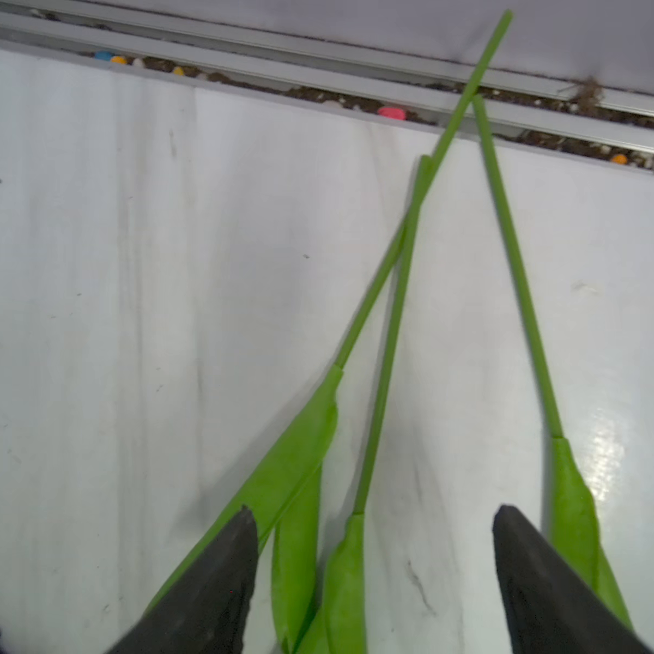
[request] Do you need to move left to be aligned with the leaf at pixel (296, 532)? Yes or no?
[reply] yes
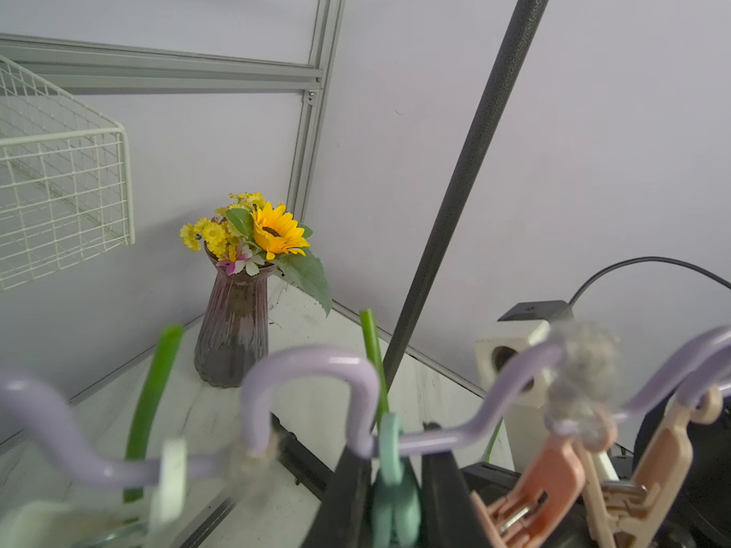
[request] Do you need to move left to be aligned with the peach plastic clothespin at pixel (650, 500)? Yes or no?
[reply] no
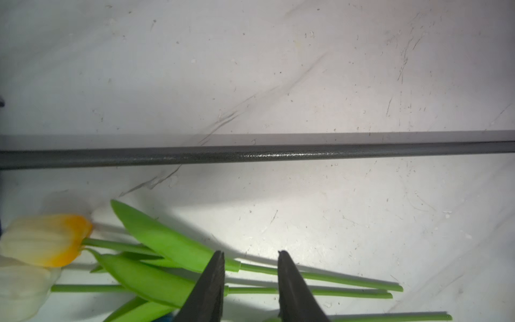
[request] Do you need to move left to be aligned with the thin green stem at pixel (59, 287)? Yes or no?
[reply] yes
